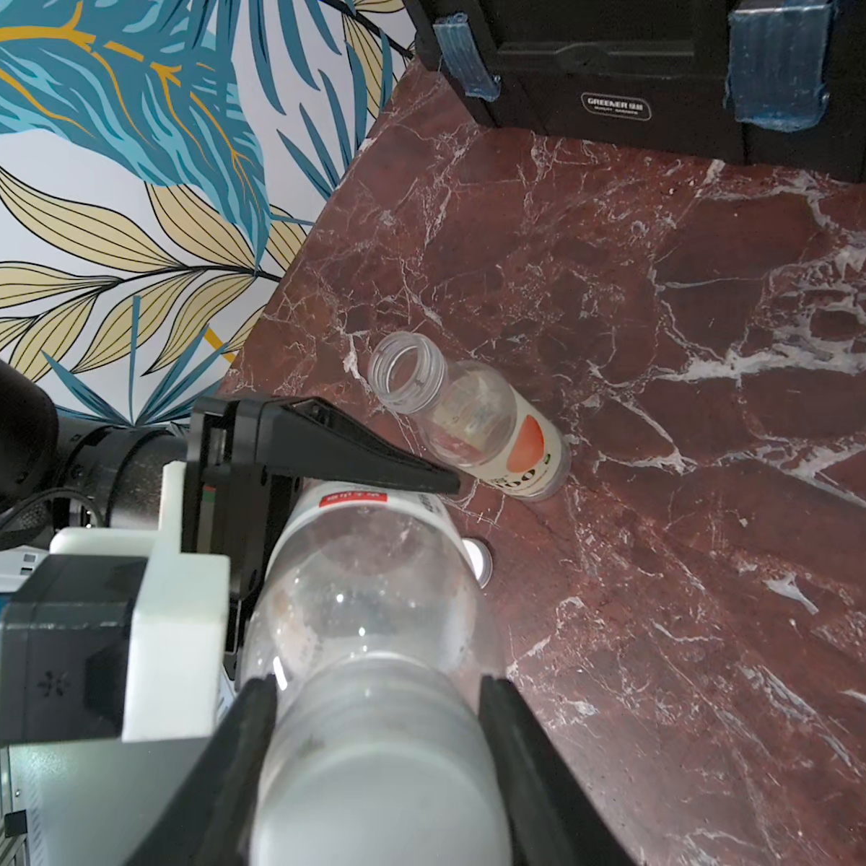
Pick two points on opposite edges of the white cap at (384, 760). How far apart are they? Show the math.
Actual size ≈ 3.4 cm
Edges: (265, 760), (491, 760)
Size in pixels = 491 - 265 = 226 px
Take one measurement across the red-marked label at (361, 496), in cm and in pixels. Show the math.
Actual size ≈ 2.1 cm
Edges: (320, 500), (386, 495)
Size in pixels = √((386 - 320)² + (500 - 495)²) = 66 px
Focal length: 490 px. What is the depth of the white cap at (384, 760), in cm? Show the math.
Depth = focal length · actual size / size in pixels = 490 · 3.4 / 226 = 7.4 cm
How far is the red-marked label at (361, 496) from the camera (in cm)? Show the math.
Depth = focal length · actual size / size in pixels = 490 · 2.1 / 66 = 15.6 cm
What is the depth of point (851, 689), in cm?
26.0
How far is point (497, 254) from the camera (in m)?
0.491
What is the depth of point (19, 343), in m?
0.626
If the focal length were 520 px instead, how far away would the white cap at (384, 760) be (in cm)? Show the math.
Depth = focal length · actual size / size in pixels = 520 · 3.4 / 226 = 7.8 cm
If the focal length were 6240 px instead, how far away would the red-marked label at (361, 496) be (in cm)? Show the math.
Depth = focal length · actual size / size in pixels = 6240 · 2.1 / 66 = 198.5 cm
